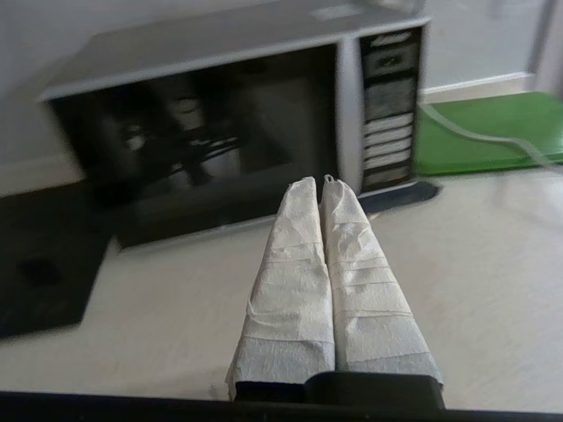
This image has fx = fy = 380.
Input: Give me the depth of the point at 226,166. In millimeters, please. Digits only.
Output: 534
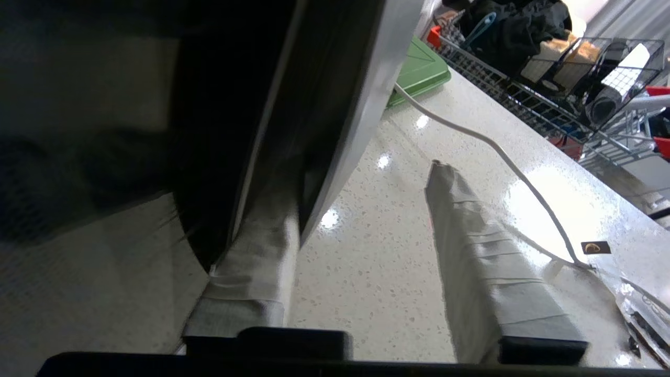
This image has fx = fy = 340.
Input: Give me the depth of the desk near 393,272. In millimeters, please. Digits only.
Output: 304
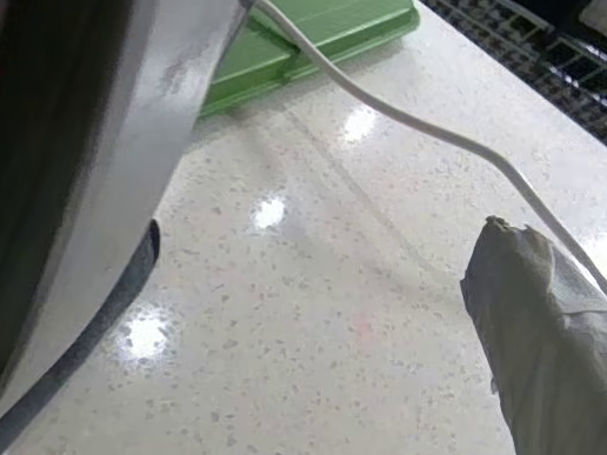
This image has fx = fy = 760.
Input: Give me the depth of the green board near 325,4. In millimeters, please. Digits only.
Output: 541
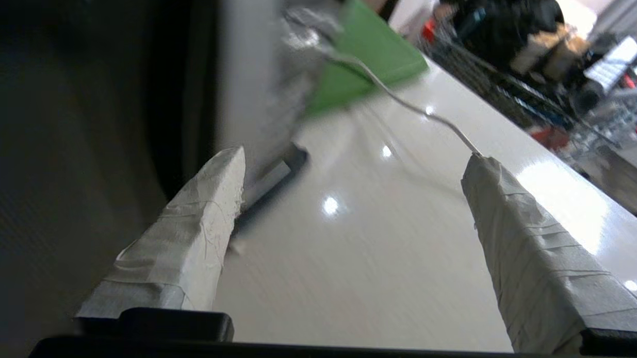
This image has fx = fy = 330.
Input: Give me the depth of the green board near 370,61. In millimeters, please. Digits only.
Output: 548
